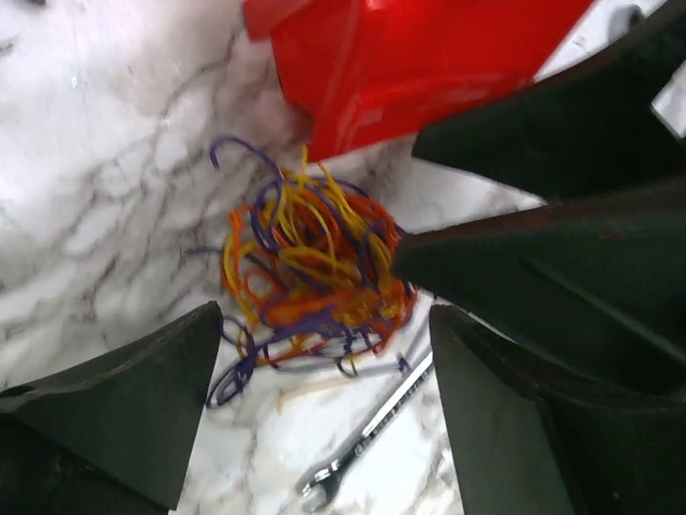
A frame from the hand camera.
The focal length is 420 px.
Which is at less depth: the spot at column 401, row 142 or the spot at column 579, row 386? Answer: the spot at column 579, row 386
Along the viewing direction, how far away is the spot at column 463, row 264? Answer: approx. 115 mm
depth of the spot at column 208, row 500 Answer: approx. 195 mm
Find the distance between the spot at column 148, row 180 and the camera. Answer: approx. 157 mm
Need depth of the spot at column 185, row 30 from the camera. Answer: approx. 155 mm
How far would I have to move to get from the spot at column 463, row 264 to the spot at column 185, row 30 in a straight line? Answer: approx. 132 mm
distance camera the spot at column 397, row 290 Answer: approx. 176 mm
